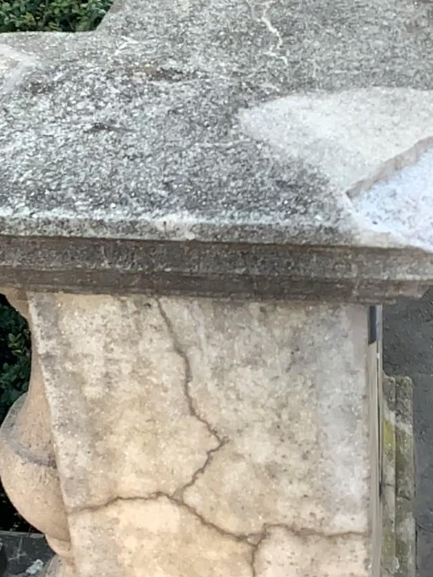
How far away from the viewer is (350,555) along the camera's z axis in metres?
1.27

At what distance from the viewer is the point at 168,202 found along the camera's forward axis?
0.90m

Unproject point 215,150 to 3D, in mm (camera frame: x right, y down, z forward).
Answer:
(-1, -120, 952)

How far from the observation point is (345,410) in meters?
1.14

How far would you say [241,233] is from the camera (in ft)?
2.94

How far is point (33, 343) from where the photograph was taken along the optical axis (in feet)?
3.86

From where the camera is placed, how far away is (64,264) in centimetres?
100

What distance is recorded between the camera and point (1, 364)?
227 centimetres

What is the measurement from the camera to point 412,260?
2.95 ft

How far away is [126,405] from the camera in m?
1.19
